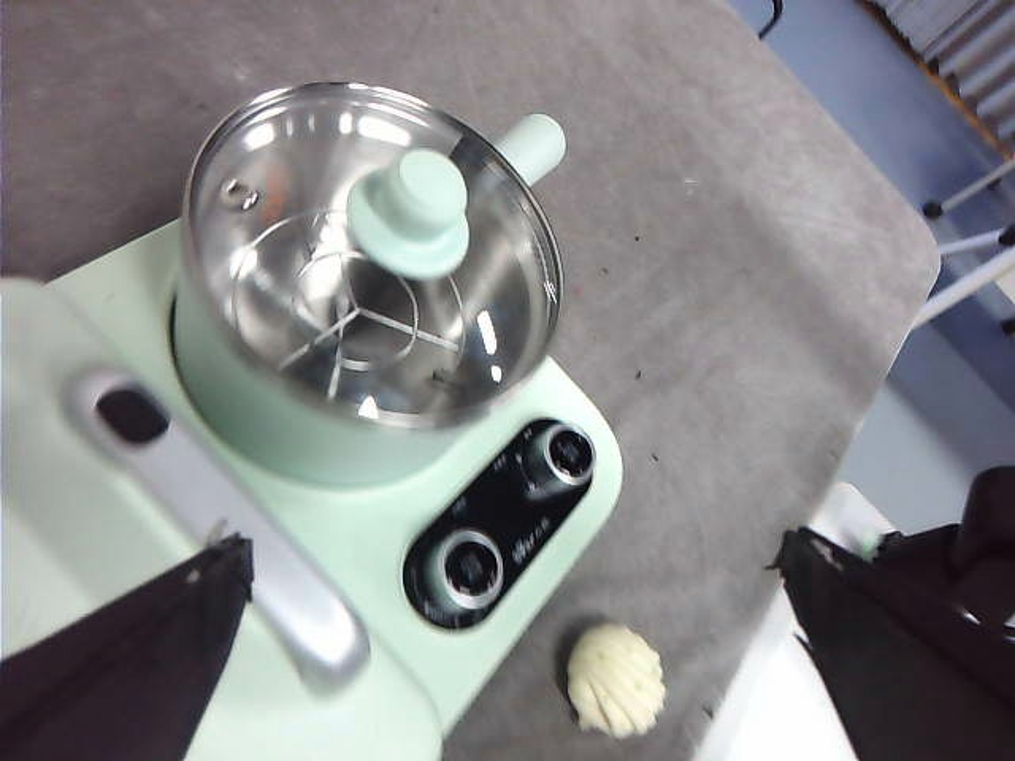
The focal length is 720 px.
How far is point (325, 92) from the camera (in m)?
0.307
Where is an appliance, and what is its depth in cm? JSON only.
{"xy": [432, 519], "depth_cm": 34.9}
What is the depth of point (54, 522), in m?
0.252
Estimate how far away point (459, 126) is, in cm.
33.5
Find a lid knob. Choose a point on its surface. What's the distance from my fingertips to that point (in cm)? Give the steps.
Where the fingertips would meet: pixel (525, 554), depth ≈ 12.3 cm
Lid knob: pixel (406, 206), depth ≈ 26.0 cm
Ahead = object depth - fingertip depth = 26.0 - 12.3 = 13.7 cm
Right of the fingertips ≈ -4.2 cm
Down from the fingertips ≈ -9.3 cm
Distance = √(ahead² + right² + down²) = √(13.7² + (-4.2)² + (-9.3)²) = 17.1 cm
